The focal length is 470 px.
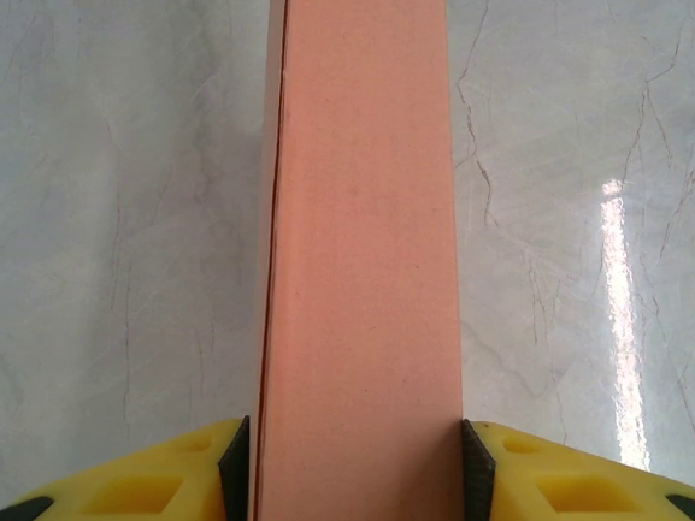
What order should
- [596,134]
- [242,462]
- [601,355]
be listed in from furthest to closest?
[596,134], [601,355], [242,462]

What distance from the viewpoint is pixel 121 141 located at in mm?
221

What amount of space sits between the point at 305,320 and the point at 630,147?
0.191 metres

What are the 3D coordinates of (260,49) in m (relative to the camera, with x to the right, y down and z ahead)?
(-0.042, -0.102, 0.230)

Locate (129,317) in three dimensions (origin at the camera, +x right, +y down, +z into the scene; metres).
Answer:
(-0.092, 0.024, 0.200)

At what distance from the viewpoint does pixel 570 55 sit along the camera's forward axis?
0.221m

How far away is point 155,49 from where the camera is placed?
0.764ft

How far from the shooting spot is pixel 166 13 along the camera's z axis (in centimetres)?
23.8

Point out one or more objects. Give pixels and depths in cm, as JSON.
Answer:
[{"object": "box", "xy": [361, 220], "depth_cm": 9.3}]

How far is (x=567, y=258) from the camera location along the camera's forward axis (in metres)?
0.197

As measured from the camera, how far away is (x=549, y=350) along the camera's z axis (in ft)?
0.616

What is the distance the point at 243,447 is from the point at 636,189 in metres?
0.199

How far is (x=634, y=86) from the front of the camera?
0.215m

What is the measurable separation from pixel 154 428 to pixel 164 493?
135 mm

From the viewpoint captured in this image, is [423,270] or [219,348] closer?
[423,270]

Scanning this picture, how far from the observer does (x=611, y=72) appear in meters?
0.217

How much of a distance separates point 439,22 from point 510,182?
11.2cm
